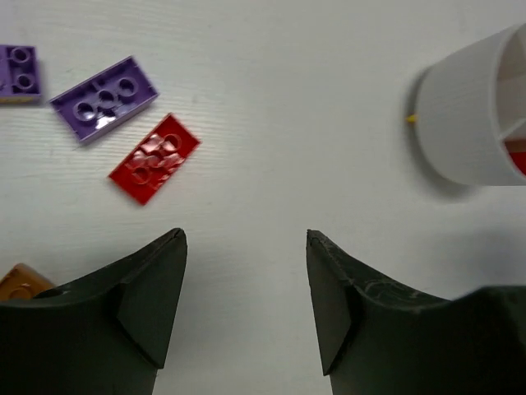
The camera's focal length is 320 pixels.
Query: What is the distance between the camera and the small purple lego at column 18, row 70? Answer in m.
Result: 0.202 m.
Query: Along the line the hand is pointing, how far ahead of the fingertips does the long purple lego at column 103, row 99 lie? Answer in m.
Result: 0.110 m.
Query: How far is the fingertip position from the red lego at column 154, row 158? Answer in m.
Result: 0.117 m.
Query: If the hand keeps moving straight where it points, how far until the fingertips are level with the orange lego at column 20, row 281? Answer in m.
Result: 0.009 m.
Query: Check: the long purple lego at column 103, row 99 lies to the left of the end effector?
Result: Yes.
Query: Would the white divided bowl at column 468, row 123 remain out ahead of the end effector after it moves 0.06 m forward?
Result: Yes.
Query: Does the end effector need a leftward or rightward shift to align with the small purple lego at column 18, row 70?
Result: Left.
